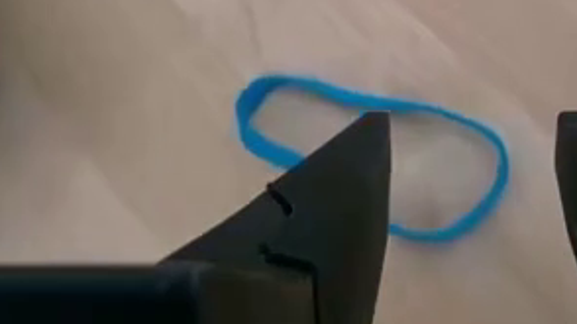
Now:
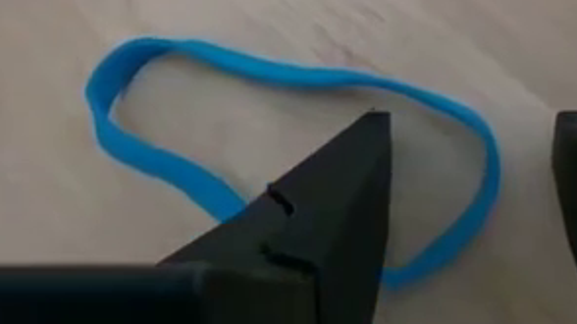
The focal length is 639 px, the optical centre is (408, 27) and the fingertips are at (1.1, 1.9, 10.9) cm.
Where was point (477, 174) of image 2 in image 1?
[492, 172]
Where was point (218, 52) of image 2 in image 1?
[318, 84]
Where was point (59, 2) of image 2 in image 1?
[211, 48]
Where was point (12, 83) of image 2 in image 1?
[181, 103]
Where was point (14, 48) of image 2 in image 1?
[182, 78]
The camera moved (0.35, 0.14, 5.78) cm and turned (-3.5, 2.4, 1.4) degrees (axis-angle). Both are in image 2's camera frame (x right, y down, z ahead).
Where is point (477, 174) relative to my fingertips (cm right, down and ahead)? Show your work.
In image 1: (492, 172)
Lens distortion: small
Without the rotation = (492, 172) rotated by (3.5, -2.4, -1.4) degrees = (467, 129)
Disparity in y = 129 - 174 = -45 px
Pixels from centre = 129 - 27 = 102 px
Depth = (focal length * move down - pixels from centre * move ahead) / disparity = (639 * 0.14 - 102 * 5.78) / (-45) = (89.46 - 589.56) / (-45) = -500.1 / (-45) = 11.1 cm
Right of the camera = (x - centre x) * depth / focal length = (477 - 408) * 11.1 / 639 = 1.2 cm
Down from the camera = (y - centre y) * depth / focal length = (174 - 27) * 11.1 / 639 = 2.6 cm
From the fingertips = (right, down, depth) - fingertips = (1.2, 2.6, 11.1) - (1.1, 1.9, 10.9) = (0.1, 0.7, 0.2) cm
Between the fingers? yes
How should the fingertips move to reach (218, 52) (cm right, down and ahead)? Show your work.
In image 1: (318, 84)
Lens distortion: small
Without the rotation = (318, 84) rotated by (3.5, -2.4, -1.4) degrees = (292, 48)
Disparity in x = 292 - 218 = 74 px
Pixels from centre = 292 - 408 = -116 px
Depth = (focal length * move right - pixels from centre * move ahead) / disparity = (639 * 0.35 - (-116) * 5.78) / 74 = (223.65 - (-670.48)) / 74 = 894.13 / 74 = 12.1 cm
Right of the camera = (x - centre x) * depth / focal length = (218 - 408) * 12.1 / 639 = -3.6 cm
Down from the camera = (y - centre y) * depth / focal length = (52 - 27) * 12.1 / 639 = 0.5 cm
From the fingertips = (right, down, depth) - fingertips = (-3.6, 0.5, 12.1) - (1.1, 1.9, 10.9) = (-4.7, -1.4, 1.2) cm
Between the fingers? no
